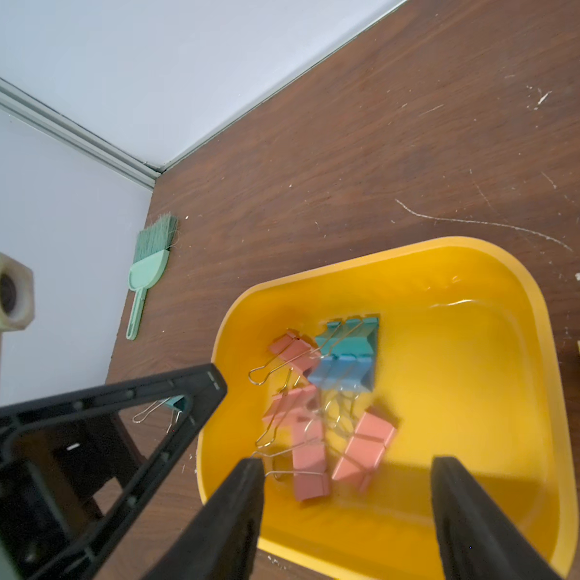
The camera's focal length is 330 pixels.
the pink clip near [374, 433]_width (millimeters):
26
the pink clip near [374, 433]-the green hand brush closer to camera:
pink clip
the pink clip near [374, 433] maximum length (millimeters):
49
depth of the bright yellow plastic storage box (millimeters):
218
